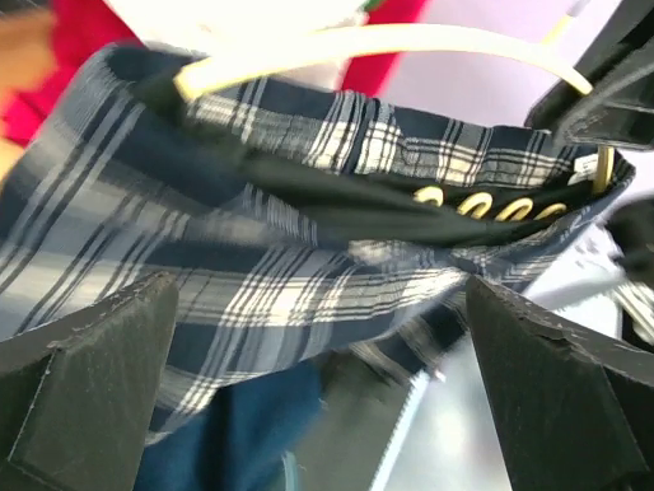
<question>Which way to the plaid skirt from the tool tip, left or right?</question>
<answer>Left</answer>
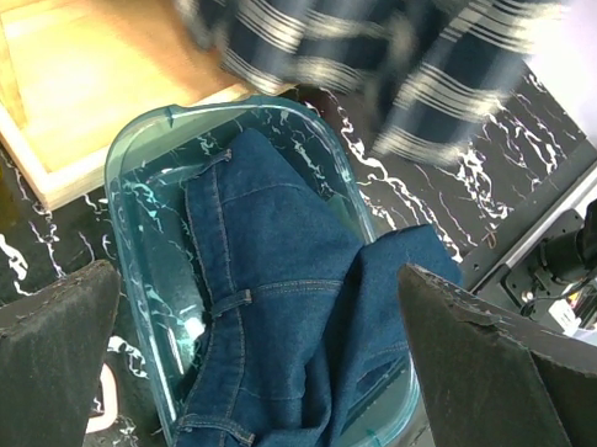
<question>Which way to the denim near (x=305, y=334) from the tool tip, left or right?</question>
<answer>Right</answer>
